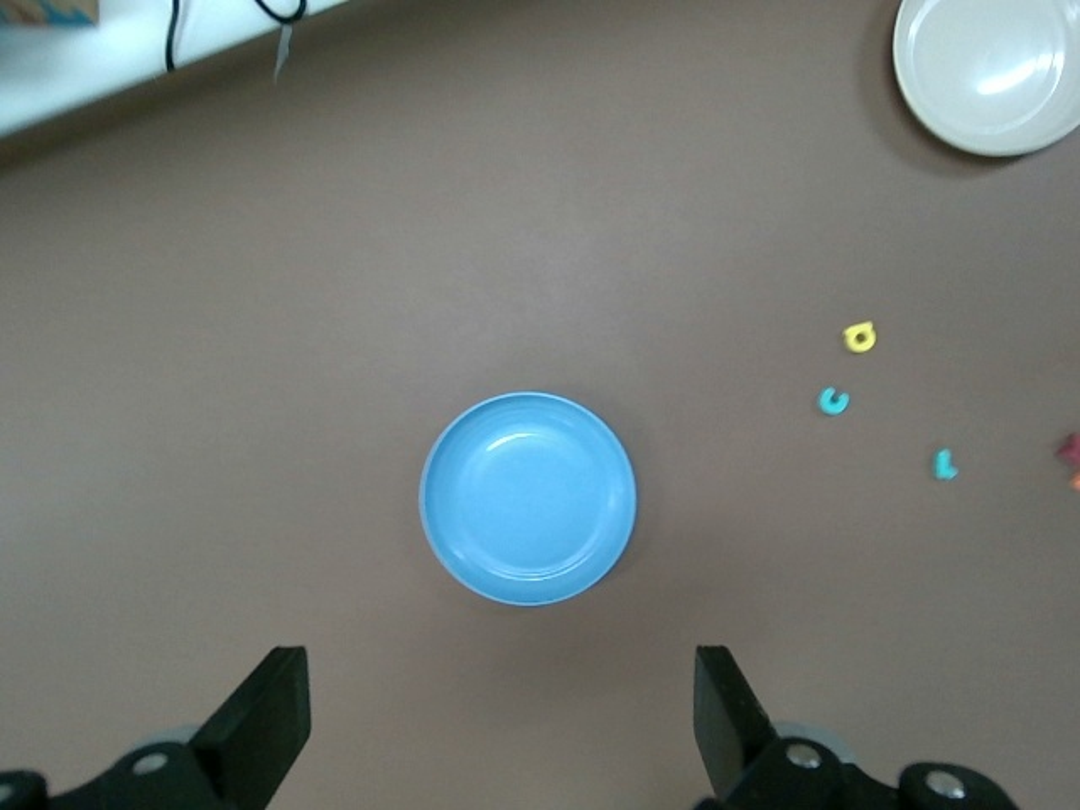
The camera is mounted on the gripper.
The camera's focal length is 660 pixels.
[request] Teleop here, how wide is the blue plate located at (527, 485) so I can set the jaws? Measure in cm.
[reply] It's about 19.7 cm across.
